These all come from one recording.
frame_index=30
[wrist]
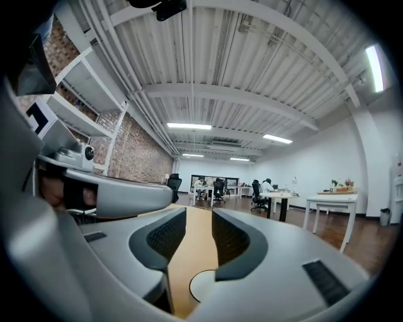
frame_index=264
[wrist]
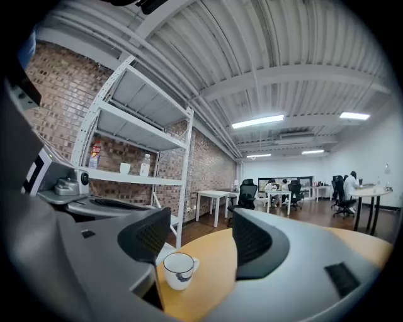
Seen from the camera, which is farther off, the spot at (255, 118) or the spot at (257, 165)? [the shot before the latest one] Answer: spot at (257, 165)
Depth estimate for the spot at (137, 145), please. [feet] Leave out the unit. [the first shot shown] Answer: 7.5
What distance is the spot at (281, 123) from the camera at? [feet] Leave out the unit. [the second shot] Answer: 7.0
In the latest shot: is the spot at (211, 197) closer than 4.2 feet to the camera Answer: Nope
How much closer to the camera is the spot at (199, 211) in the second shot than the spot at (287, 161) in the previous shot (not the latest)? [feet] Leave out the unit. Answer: 2.8
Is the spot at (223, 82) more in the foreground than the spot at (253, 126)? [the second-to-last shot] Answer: Yep
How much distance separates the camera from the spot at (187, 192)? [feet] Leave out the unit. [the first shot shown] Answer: 14.8
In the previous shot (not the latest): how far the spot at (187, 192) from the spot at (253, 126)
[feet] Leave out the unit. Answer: 13.0
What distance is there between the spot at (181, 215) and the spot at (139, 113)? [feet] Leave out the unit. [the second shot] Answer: 4.5
